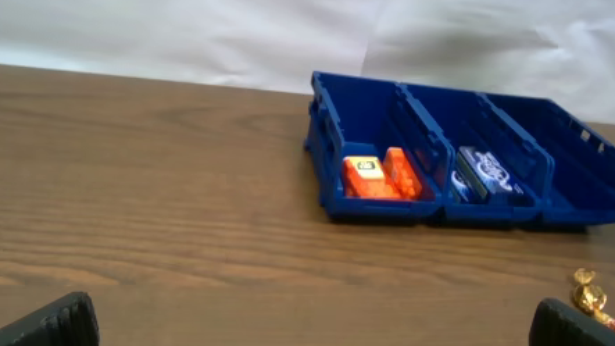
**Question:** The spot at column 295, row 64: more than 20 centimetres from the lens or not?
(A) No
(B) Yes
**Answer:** (B)

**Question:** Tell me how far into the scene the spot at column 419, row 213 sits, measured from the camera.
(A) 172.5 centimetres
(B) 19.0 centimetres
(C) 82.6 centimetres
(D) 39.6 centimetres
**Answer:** (D)

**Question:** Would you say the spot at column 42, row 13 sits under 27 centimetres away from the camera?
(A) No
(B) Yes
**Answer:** (A)

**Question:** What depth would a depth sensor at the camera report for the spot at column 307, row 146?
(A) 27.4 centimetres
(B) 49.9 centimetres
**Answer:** (B)

